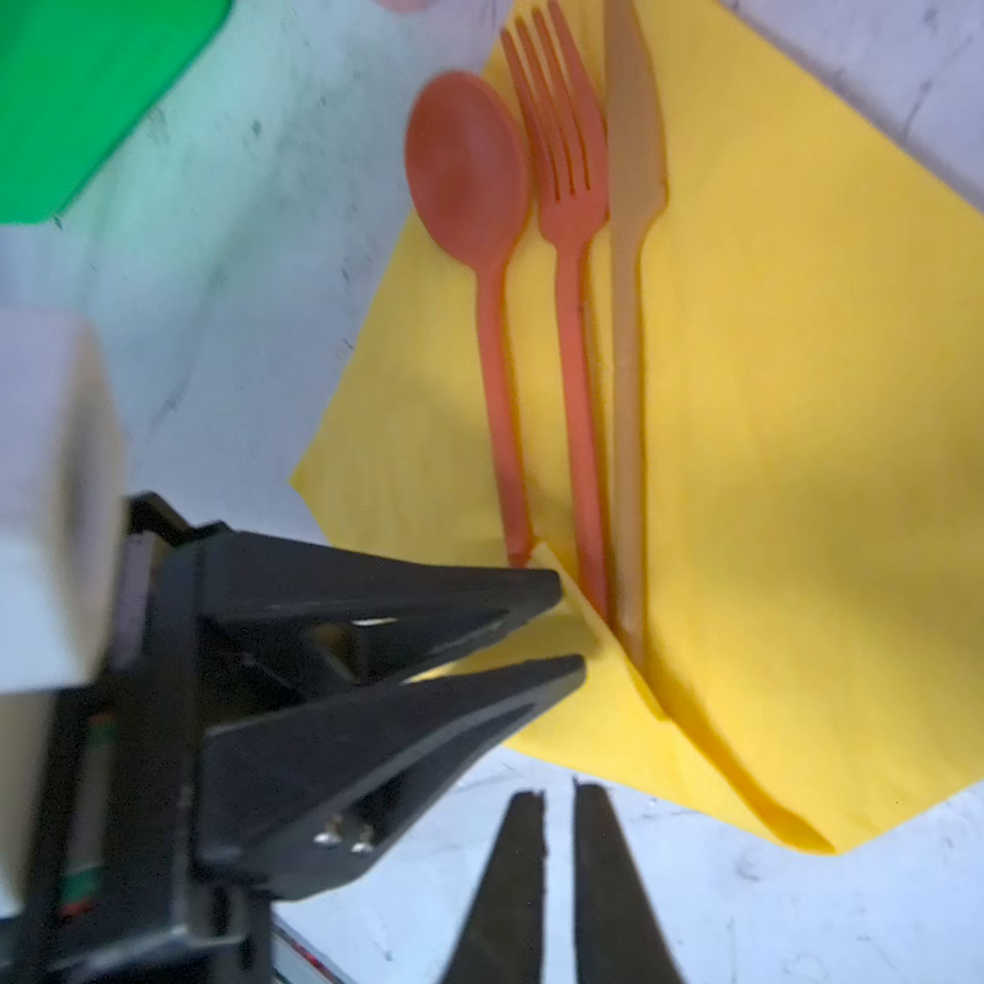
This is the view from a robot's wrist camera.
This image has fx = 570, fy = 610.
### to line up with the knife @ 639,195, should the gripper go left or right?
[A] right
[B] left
[A] right

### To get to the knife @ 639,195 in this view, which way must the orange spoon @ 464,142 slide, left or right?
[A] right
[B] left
[A] right

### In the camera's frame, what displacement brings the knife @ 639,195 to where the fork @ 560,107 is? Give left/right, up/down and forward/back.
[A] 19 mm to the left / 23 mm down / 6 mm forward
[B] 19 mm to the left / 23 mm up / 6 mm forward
[B] 19 mm to the left / 23 mm up / 6 mm forward

